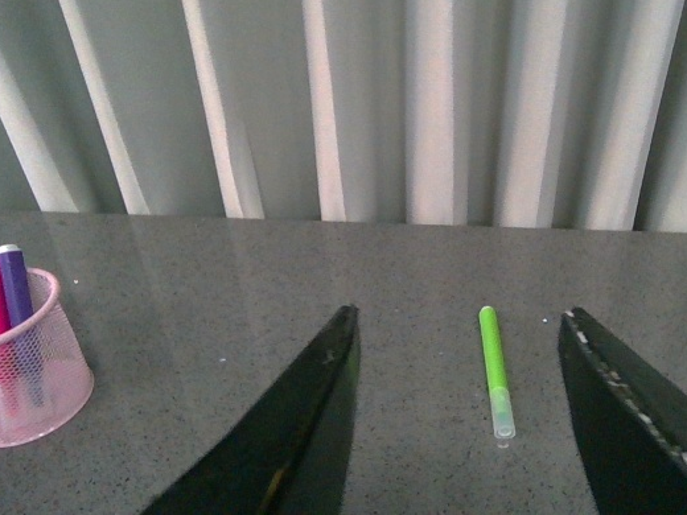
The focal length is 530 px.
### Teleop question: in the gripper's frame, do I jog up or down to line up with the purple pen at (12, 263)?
down

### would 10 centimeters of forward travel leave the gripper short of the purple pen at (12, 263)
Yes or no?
yes

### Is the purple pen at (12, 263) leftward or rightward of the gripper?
left

